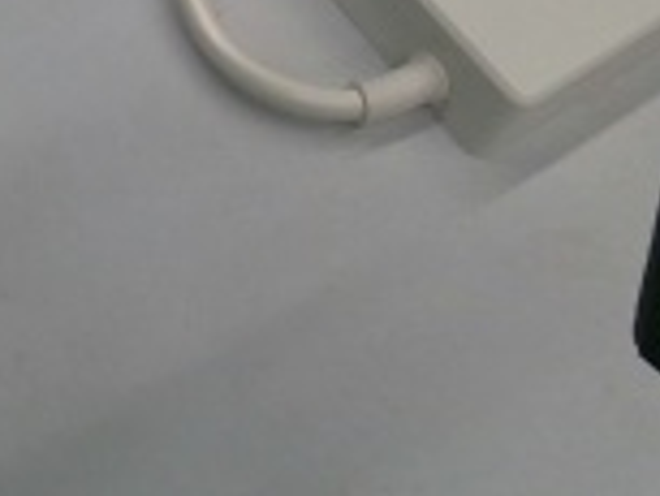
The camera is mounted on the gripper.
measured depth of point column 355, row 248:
21.4 cm.
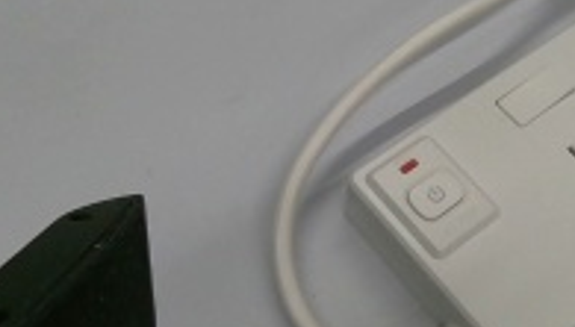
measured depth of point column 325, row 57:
27.4 cm.
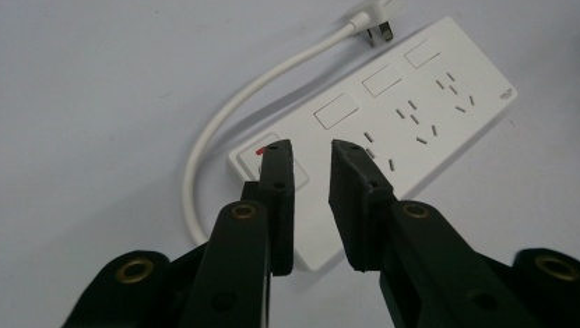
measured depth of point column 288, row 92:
22.6 cm.
